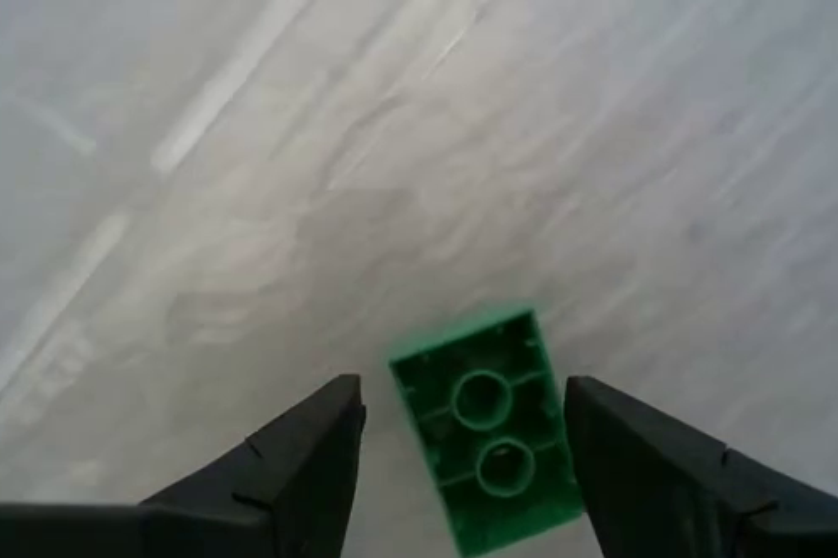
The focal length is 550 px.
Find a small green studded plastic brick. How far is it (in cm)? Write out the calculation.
Position in the image: (489, 434)
Edge pixels: (460, 335), (533, 535)
Size in pixels = sqrt((533 - 460)^2 + (535 - 335)^2) = 213 px
Actual size ≈ 4.6 cm
Distance from the camera = focal length * actual size / size in pixels = 550 * 4.6 / 213 = 11.9 cm
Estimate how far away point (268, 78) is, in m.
0.122
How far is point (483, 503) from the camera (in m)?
0.118
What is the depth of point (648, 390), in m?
0.139
